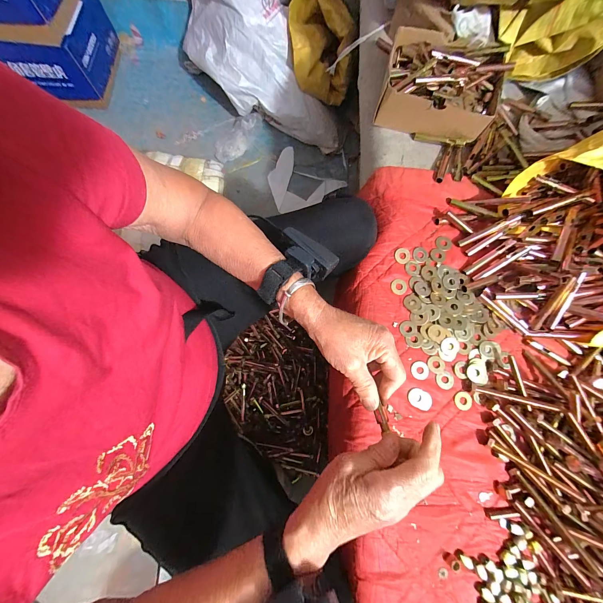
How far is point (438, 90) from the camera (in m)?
0.442
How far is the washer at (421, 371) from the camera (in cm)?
38.6
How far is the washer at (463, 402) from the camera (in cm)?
37.7
